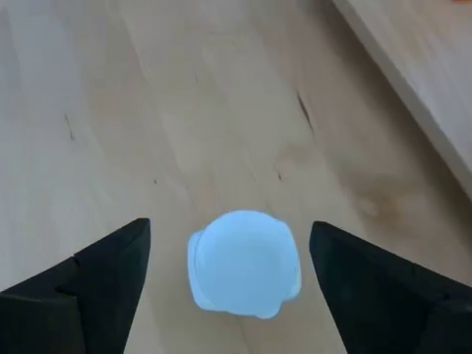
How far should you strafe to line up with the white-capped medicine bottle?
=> right by 0.2 inches
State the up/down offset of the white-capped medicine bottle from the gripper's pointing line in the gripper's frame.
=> down by 0.6 inches
